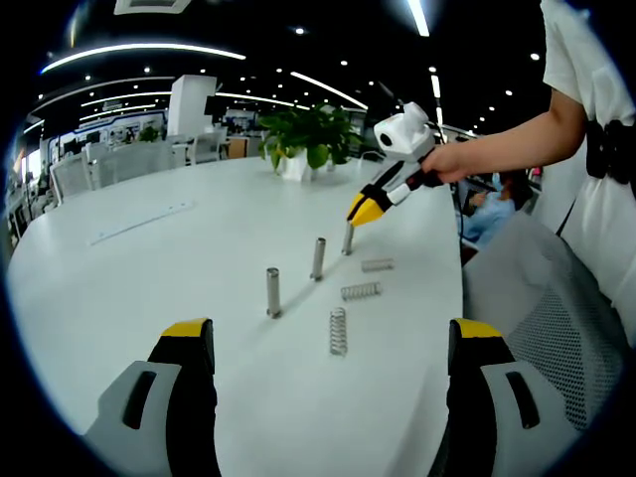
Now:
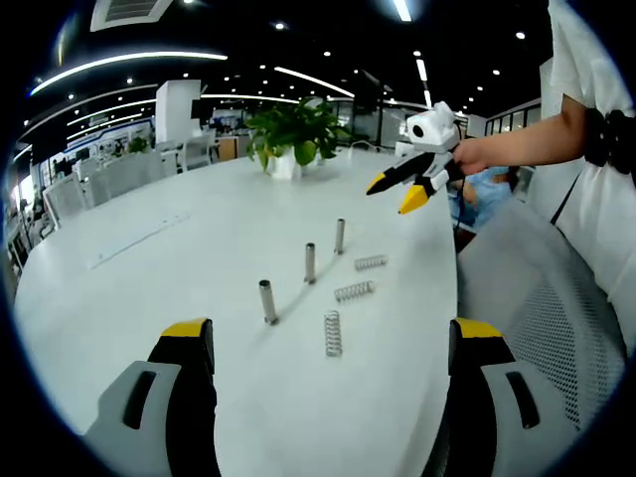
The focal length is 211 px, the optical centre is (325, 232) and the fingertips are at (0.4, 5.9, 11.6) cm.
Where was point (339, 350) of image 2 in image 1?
[344, 348]
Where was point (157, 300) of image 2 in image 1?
[156, 285]
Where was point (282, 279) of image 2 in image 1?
[288, 274]
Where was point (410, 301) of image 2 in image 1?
[415, 305]
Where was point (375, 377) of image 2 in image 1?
[378, 377]
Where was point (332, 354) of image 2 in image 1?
[336, 352]
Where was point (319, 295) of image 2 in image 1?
[325, 292]
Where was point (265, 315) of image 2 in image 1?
[268, 307]
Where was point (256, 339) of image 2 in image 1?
[258, 331]
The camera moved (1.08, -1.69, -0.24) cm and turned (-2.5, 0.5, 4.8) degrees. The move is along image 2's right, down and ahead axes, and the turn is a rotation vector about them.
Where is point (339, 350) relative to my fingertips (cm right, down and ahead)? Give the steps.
Match in image 1: (344, 348)
Lens distortion: too large to triangulate
Estimated depth ≈ 18.8 cm
Right of the camera ≈ 1.4 cm
Down from the camera ≈ 12.0 cm
Offset = (right, down, depth) − fingertips = (1.4, 12.0, 18.8) − (0.4, 5.9, 11.6) = (1.0, 6.1, 7.2) cm
Between the fingers? no
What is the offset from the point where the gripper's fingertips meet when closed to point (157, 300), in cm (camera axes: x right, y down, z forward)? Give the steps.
Match in image 1: (156, 285)
Lens distortion: too large to triangulate
Estimated depth ≈ 20.7 cm
Right of the camera ≈ -23.0 cm
Down from the camera ≈ 9.4 cm
Offset = (right, down, depth) − fingertips = (-23.0, 9.4, 20.7) − (0.4, 5.9, 11.6) = (-23.4, 3.5, 9.1) cm
Between the fingers? no
